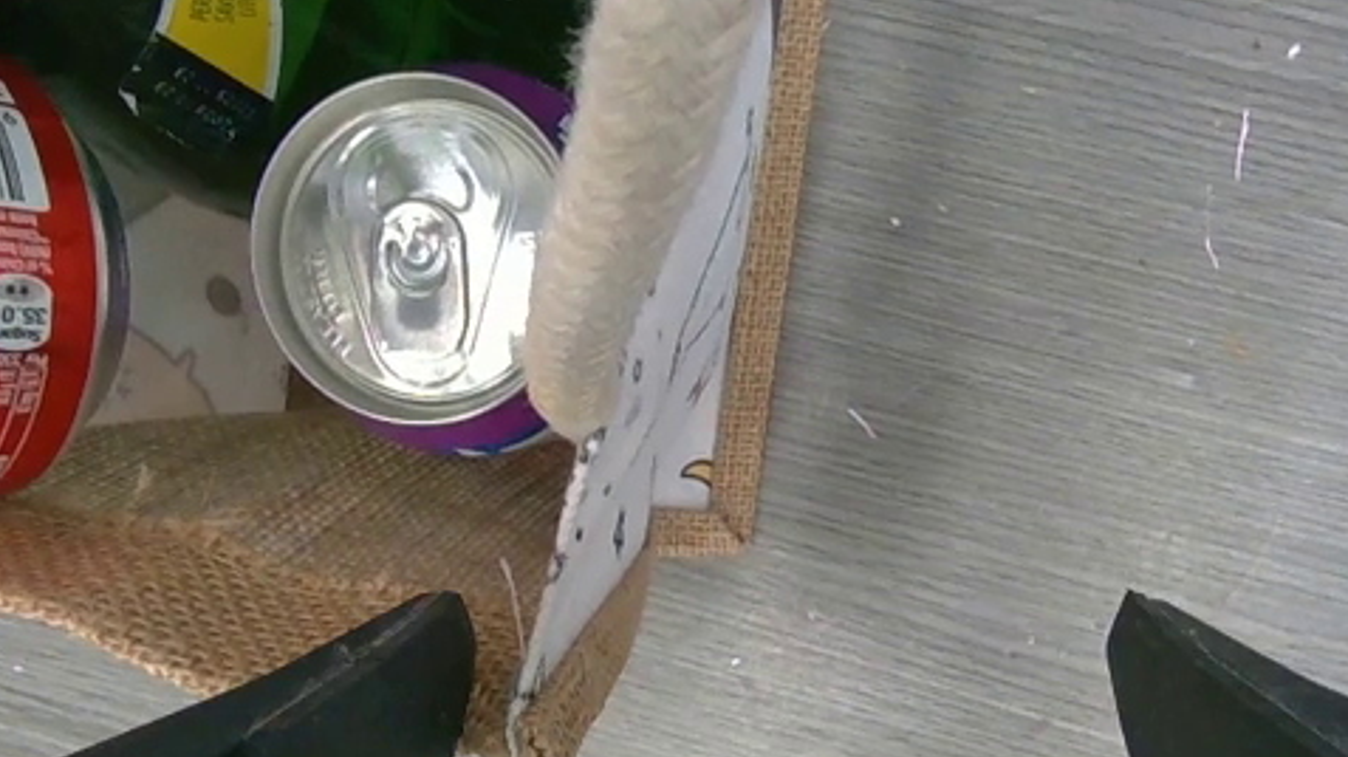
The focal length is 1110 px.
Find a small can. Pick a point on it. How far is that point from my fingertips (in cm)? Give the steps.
Where the fingertips would meet: at (788, 623), depth ≈ 14.9 cm
Small can: at (18, 221), depth ≈ 14.2 cm
Ahead = object depth - fingertip depth = 14.2 - 14.9 = -0.7 cm
Right of the fingertips ≈ -10.0 cm
Down from the fingertips ≈ -5.3 cm
Straight-line distance = √(ahead² + right² + down²) = √((-0.7)² + (-10.0)² + (-5.3)²) = 11.3 cm
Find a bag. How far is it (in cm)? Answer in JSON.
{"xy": [213, 546], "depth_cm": 16.2}
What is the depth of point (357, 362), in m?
0.175
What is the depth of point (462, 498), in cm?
19.3
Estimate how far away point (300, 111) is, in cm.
18.6
